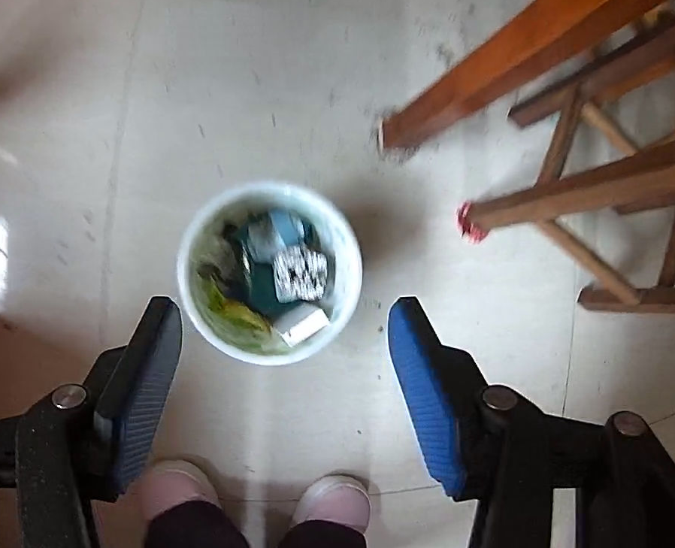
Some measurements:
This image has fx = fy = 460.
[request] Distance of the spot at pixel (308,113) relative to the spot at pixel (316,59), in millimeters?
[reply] about 90 mm
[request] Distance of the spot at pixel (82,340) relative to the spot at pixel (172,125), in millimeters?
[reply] about 324 mm
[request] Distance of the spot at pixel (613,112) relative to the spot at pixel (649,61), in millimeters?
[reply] about 448 mm
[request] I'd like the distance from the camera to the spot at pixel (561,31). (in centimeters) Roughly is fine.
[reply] about 28 cm
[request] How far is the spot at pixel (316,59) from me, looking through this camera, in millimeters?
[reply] about 636 mm
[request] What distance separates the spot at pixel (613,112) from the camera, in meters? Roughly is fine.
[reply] about 0.80 m
